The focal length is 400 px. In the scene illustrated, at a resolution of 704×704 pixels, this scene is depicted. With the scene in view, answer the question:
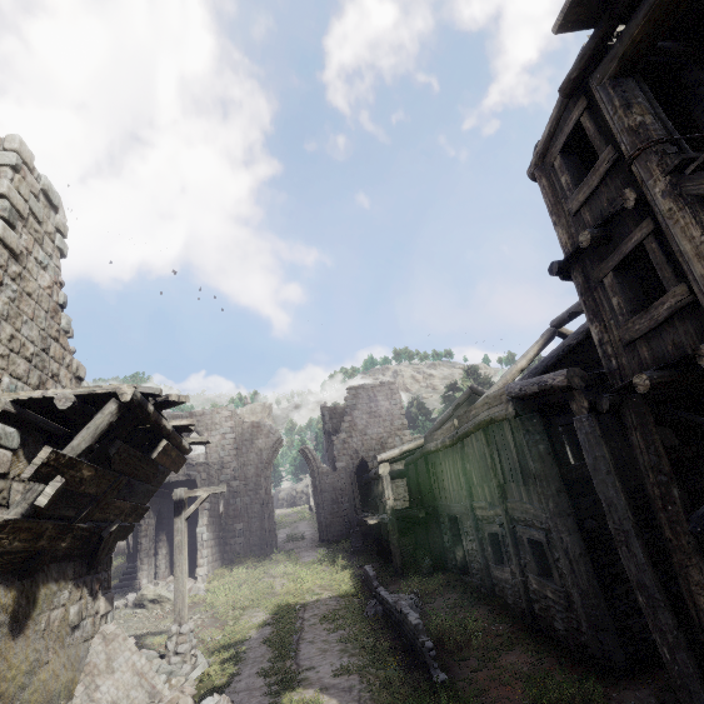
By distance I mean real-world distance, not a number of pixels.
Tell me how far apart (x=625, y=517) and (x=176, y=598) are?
35.9 feet

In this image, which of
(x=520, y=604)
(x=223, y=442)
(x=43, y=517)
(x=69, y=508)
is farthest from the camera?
(x=223, y=442)

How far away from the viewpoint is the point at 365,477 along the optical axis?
2456 cm

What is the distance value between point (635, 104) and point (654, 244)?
224cm

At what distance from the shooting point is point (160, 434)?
8571 millimetres

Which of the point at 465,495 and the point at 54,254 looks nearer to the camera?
the point at 54,254

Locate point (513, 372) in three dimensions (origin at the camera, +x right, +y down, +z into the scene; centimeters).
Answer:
(604, 79, 1540)

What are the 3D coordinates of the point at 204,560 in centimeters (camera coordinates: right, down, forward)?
(-800, 1131, 2102)

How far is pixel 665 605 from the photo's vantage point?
637 centimetres

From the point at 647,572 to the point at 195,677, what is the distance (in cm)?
1043

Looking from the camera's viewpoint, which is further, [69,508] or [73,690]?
[73,690]

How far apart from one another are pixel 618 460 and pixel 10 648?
39.8 feet

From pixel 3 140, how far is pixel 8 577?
7642 mm

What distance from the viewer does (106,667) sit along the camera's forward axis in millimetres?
8131

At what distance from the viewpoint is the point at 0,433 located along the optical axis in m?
5.92

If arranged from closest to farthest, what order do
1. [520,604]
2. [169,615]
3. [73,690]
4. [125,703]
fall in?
1. [73,690]
2. [125,703]
3. [520,604]
4. [169,615]

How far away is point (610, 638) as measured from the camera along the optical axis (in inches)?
306

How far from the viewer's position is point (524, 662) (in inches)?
339

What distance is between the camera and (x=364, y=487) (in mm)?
34458

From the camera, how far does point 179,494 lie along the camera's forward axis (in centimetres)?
1178

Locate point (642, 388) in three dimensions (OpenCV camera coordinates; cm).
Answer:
(450, 58, 645)

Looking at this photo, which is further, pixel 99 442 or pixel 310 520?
pixel 310 520

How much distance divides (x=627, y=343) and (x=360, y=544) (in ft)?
65.6
